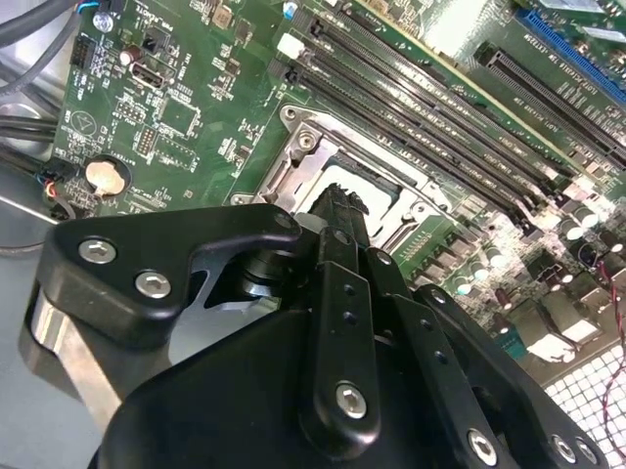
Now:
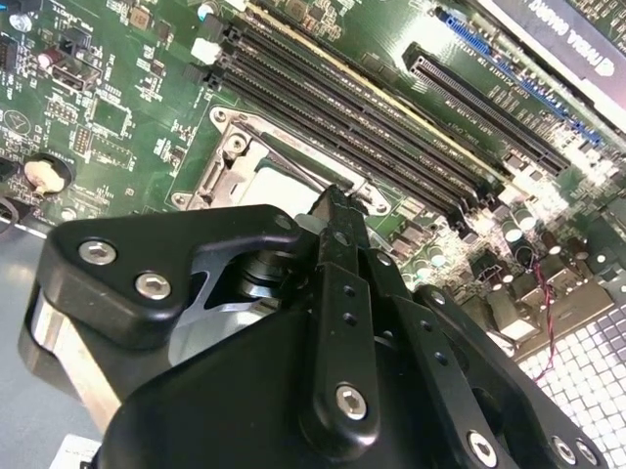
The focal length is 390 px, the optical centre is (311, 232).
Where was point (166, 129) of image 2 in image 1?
[234, 128]
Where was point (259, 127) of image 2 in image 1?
[329, 125]
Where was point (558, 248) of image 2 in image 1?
[621, 246]
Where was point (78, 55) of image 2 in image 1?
[156, 54]
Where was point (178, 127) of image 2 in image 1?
[246, 126]
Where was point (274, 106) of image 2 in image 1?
[346, 103]
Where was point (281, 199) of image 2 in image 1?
hidden
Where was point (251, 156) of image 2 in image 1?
[320, 155]
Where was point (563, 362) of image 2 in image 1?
out of view
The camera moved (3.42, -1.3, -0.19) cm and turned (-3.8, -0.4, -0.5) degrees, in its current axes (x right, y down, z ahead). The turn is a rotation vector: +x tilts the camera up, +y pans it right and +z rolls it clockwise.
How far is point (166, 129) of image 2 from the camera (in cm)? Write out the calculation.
In image 1: (234, 128)
Lens distortion: small
With the camera's turn undone = (234, 128) rotated by (3.8, 0.4, 0.5) degrees = (236, 99)
Parallax in x = 236 - 166 = 70 px
Pixels from centre = 236 - 311 = -75 px
Depth = (focal length * move right - pixels from centre * move ahead) / parallax = (390 * 3.42 - (-75) * (-0.19)) / 70 = (1333.8 - 14.25) / 70 = 1319.55 / 70 = 18.9 cm
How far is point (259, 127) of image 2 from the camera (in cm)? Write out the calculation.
In image 1: (329, 125)
Lens distortion: small
With the camera's turn undone = (329, 125) rotated by (3.8, 0.4, 0.5) degrees = (333, 97)
Parallax in x = 333 - 259 = 74 px
Pixels from centre = 333 - 311 = 22 px
Depth = (focal length * move right - pixels from centre * move ahead) / parallax = (390 * 3.42 - 22 * (-0.19)) / 74 = (1333.8 - (-4.18)) / 74 = 1337.98 / 74 = 18.1 cm
